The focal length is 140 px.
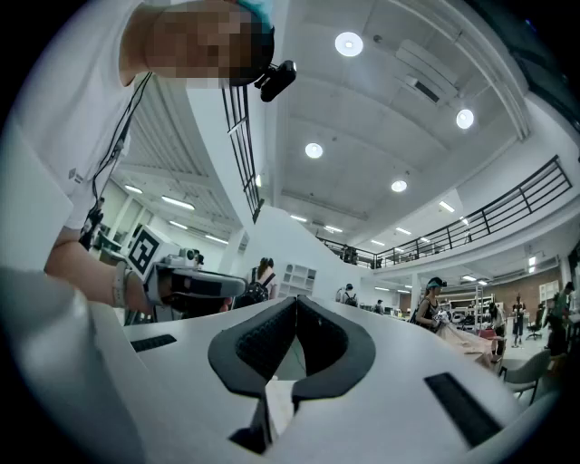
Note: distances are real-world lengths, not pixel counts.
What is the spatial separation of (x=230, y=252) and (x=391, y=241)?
29.281 feet

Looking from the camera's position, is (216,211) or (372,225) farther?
(372,225)

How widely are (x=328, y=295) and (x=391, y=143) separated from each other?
5.332 m

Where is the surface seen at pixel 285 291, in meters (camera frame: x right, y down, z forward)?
(-0.341, 1.714, 3.659)

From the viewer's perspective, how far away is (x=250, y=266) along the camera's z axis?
3745 mm

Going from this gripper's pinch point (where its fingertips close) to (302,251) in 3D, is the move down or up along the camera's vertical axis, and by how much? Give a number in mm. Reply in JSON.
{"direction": "down", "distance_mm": 590}

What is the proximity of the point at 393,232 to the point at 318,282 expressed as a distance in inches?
233.75

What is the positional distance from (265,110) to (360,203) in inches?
219.26

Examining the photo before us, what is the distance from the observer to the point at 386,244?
321.59 inches

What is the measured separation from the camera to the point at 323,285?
13.063 feet

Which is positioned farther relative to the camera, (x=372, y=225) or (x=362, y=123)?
(x=372, y=225)

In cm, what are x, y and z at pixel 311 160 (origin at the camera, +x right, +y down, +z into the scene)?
(56.0, -276.4, 503.0)

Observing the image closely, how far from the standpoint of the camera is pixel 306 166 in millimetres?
5336

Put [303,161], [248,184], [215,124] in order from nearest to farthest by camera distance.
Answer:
[215,124] → [248,184] → [303,161]

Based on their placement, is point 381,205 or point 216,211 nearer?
point 216,211

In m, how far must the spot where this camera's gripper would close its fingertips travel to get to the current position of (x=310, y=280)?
4.105

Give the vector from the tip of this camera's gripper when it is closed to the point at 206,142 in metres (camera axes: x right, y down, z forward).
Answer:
(-1.048, -1.076, 1.143)

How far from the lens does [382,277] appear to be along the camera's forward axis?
5237 millimetres

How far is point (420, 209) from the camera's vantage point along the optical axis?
4146mm

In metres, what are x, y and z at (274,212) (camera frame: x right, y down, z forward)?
(-0.764, -0.610, 4.483)

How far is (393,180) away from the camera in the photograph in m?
4.603

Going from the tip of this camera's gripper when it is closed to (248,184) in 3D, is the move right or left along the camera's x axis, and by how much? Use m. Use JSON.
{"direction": "left", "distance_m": 1.205}

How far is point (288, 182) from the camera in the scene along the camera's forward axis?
6490 millimetres

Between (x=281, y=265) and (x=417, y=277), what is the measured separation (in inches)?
178.81

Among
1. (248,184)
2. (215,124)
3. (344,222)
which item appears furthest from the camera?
(344,222)

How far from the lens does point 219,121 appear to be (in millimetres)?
1344

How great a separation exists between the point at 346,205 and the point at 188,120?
6884mm
